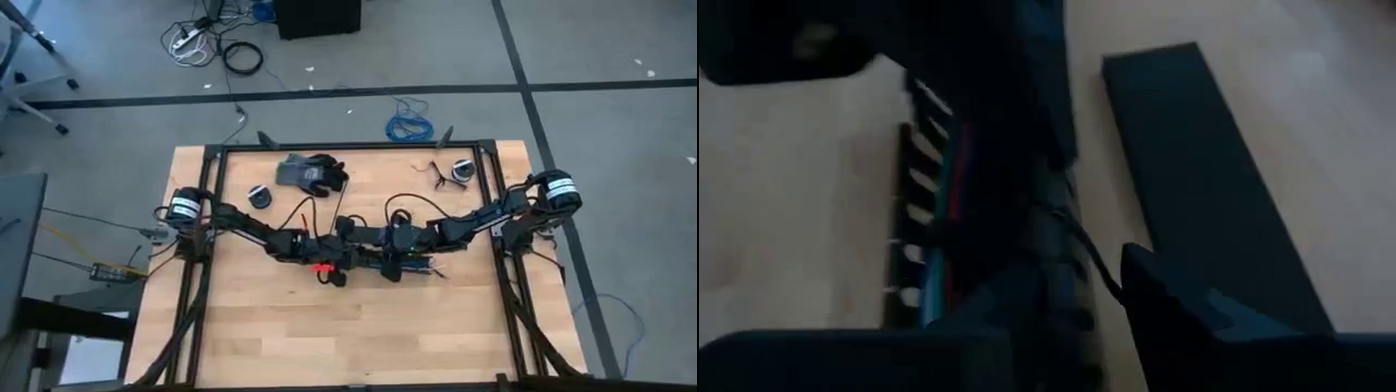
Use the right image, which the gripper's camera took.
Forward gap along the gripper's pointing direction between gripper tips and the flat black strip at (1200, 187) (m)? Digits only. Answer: 0.054
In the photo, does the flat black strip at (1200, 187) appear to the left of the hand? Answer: No.
